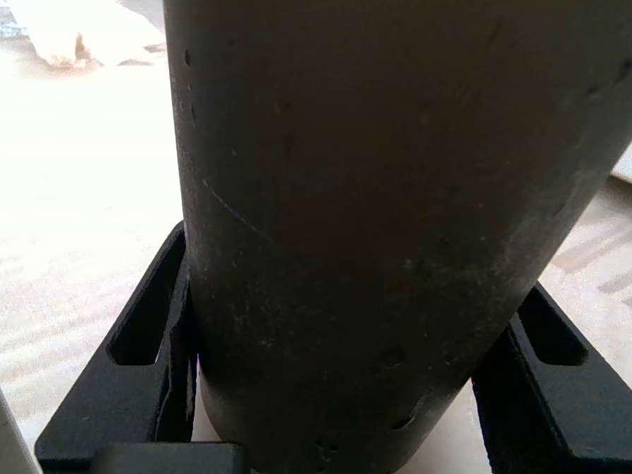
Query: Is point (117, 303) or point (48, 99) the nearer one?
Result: In the comparison between point (117, 303) and point (48, 99), the closer to the camera is point (117, 303).
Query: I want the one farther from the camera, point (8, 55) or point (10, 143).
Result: Of the pair point (8, 55) and point (10, 143), the one farther out is point (8, 55).
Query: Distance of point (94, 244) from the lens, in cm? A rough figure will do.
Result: The distance from the camera to point (94, 244) is 19 cm.
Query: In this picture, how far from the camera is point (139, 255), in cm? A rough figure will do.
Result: From the viewpoint of this photo, point (139, 255) is 18 cm away.
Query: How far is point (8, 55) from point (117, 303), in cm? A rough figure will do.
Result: A straight line from point (8, 55) to point (117, 303) would be 34 cm long.
